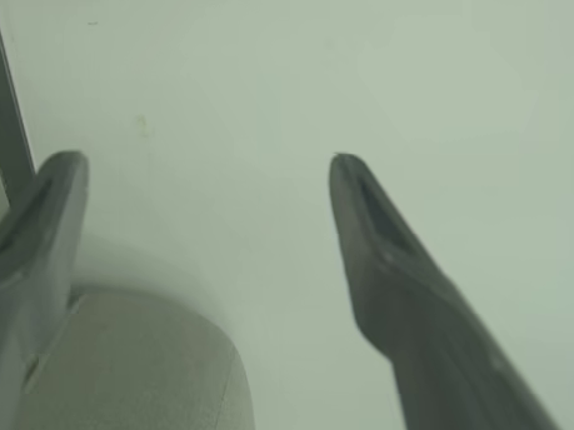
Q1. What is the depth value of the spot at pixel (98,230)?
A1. It's 78 cm away.

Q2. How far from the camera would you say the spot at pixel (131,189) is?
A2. I'd say 74 cm.

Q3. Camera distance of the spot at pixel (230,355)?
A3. It's about 82 cm away.

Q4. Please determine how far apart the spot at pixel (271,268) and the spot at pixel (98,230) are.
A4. Approximately 23 cm.

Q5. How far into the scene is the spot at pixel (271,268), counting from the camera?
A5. Its depth is about 78 cm.

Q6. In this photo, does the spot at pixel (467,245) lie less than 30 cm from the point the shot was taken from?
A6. no

